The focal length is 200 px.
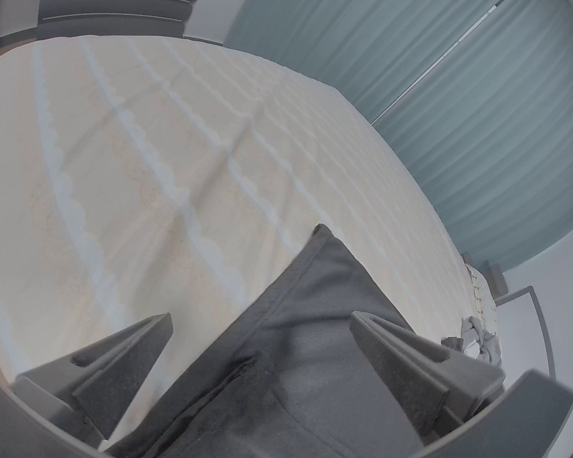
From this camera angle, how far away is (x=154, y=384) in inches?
3.13

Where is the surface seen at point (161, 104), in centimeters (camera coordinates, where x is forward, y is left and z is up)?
(17.2, 14.0, 14.4)

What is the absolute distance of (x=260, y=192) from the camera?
8.02 inches

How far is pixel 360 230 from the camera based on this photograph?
30.2 cm

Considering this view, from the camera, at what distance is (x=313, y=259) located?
0.20 meters

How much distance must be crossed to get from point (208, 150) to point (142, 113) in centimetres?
8.4

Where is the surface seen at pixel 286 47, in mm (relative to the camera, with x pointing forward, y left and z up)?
(1266, -48, 1506)

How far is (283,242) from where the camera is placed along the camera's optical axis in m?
0.19

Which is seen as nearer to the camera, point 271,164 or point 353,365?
point 353,365

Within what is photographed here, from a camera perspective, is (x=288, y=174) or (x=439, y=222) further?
(x=439, y=222)

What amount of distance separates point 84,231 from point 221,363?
0.12 m

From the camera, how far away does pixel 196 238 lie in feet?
0.45

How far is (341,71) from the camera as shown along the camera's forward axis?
118.3 cm

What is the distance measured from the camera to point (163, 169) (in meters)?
0.14

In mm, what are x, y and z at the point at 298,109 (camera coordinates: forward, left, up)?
(411, -33, 275)

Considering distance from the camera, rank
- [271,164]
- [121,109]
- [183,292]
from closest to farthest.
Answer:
[183,292], [121,109], [271,164]

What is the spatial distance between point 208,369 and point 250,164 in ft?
0.65

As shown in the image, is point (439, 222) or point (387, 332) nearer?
point (387, 332)

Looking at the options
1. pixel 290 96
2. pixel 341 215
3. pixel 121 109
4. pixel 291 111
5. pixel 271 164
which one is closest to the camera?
pixel 121 109

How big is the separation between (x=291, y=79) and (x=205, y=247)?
664 mm

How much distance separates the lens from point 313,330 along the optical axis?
16.1 centimetres

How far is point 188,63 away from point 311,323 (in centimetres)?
42.7
